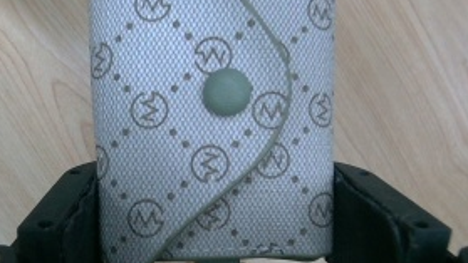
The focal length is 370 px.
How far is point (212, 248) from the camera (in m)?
0.081
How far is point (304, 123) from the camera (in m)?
0.079
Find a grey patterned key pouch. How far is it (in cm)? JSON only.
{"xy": [212, 30], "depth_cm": 7.4}
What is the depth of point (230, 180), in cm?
7.8
